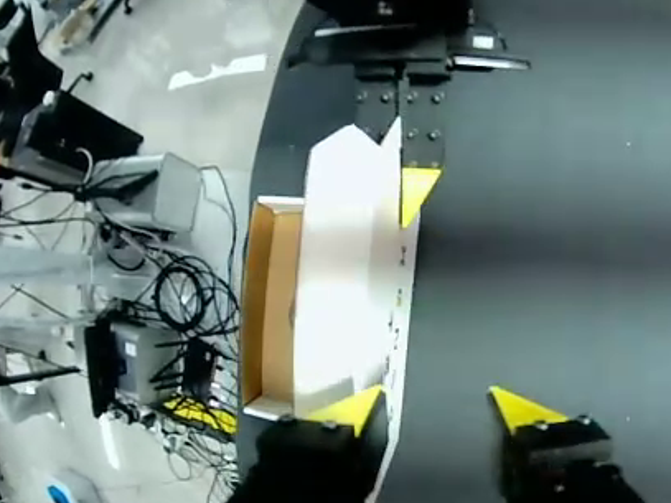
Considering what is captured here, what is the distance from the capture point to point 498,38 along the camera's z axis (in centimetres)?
15.1

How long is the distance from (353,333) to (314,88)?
30.8 centimetres

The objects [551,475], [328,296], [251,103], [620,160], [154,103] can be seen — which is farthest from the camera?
[154,103]

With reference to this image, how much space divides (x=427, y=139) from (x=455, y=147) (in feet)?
0.530

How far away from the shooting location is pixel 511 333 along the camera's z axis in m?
0.283

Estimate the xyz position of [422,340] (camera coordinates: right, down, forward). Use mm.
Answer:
(78, 82, 303)

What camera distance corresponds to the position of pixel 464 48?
0.154 meters

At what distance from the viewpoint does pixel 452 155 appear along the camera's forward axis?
0.313 meters

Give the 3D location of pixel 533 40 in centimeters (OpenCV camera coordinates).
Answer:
(21.3, -25.6, 30.3)

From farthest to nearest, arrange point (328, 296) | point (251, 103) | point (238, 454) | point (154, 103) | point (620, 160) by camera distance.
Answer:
point (154, 103) → point (251, 103) → point (238, 454) → point (620, 160) → point (328, 296)

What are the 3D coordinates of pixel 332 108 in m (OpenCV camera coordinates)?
(-0.010, -0.152, 0.351)

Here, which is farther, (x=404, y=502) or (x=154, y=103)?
(x=154, y=103)

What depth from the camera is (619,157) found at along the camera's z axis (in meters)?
0.267

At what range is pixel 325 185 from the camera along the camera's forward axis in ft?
0.469

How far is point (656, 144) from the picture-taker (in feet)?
0.830

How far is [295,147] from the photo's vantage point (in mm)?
355

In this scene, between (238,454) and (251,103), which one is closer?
(238,454)

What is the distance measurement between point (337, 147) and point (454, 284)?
0.206m

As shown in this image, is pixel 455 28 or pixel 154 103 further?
pixel 154 103

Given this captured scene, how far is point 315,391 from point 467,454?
0.234 metres

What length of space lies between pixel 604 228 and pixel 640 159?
104 millimetres

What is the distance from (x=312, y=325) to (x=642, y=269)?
0.336 m

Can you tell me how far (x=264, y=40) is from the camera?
1307mm
